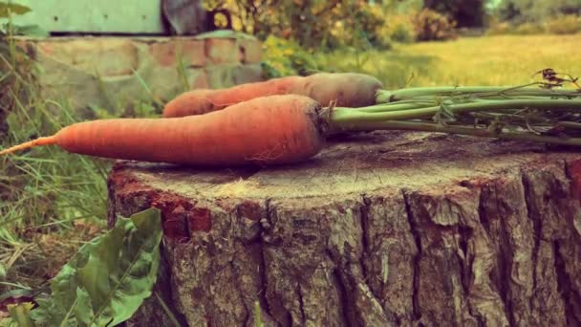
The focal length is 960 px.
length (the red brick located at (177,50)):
24 centimeters
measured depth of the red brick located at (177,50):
412 centimeters
